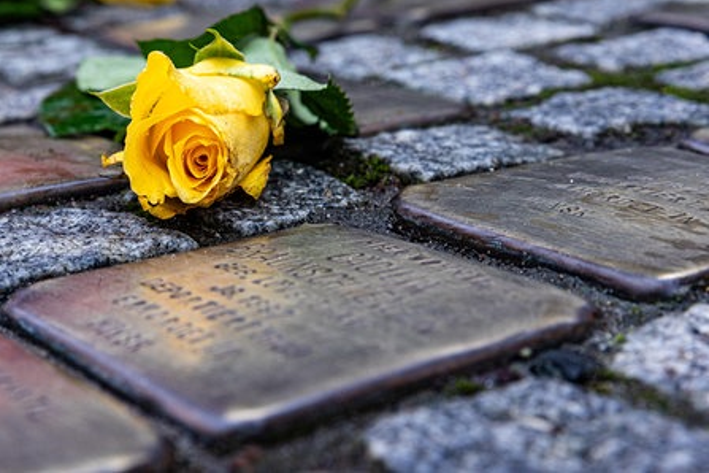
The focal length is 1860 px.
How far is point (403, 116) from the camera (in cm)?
59.5
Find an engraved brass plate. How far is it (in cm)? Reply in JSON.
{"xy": [286, 326], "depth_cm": 41.5}
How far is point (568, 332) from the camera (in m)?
0.420
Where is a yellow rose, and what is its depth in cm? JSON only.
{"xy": [199, 132], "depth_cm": 46.6}
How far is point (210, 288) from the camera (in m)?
0.439
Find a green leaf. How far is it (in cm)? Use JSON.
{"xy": [222, 27], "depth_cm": 55.6}
